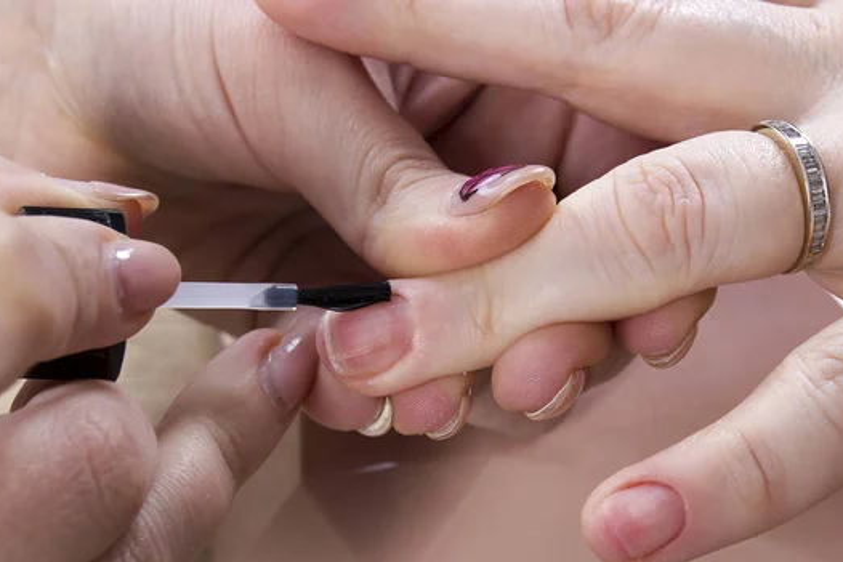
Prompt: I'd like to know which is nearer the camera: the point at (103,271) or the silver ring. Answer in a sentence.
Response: The point at (103,271) is in front.

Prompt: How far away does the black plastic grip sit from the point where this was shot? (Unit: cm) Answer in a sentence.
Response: I'd estimate 15.9 cm.

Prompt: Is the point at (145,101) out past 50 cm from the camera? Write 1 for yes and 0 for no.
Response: 0

